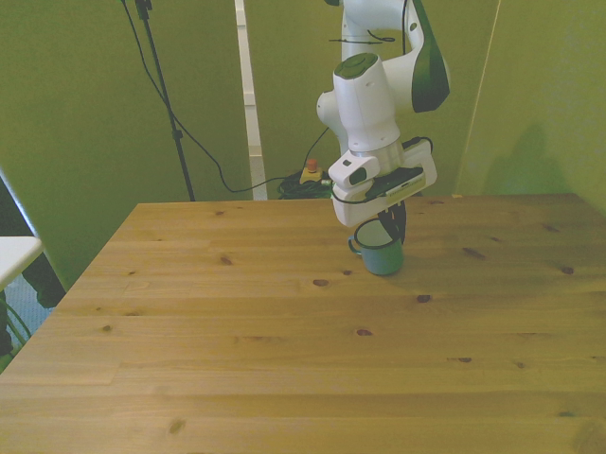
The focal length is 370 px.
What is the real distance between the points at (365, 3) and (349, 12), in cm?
4.4
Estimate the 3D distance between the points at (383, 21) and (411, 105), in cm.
21.3
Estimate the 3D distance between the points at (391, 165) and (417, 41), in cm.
21.9
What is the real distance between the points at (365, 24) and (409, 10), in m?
0.106
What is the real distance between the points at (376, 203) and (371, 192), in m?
0.024
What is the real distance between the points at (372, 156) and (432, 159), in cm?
13.6
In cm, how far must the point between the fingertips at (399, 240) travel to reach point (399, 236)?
2.1
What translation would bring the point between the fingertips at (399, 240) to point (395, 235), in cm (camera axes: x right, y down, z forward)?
-1.3, -1.0, -2.3
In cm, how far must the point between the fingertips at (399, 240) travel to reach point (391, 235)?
2.9
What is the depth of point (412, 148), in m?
0.654
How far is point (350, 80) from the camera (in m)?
0.542
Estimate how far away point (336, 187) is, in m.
0.642
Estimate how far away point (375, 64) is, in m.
0.539
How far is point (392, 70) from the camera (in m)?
0.606
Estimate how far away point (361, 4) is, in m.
0.697
